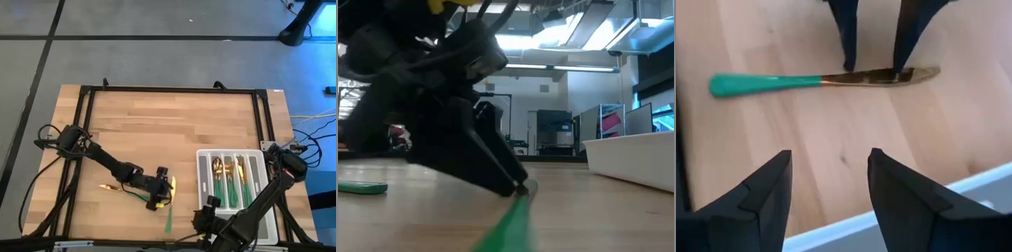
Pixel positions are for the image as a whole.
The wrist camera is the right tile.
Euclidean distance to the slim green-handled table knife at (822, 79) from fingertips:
5.4in
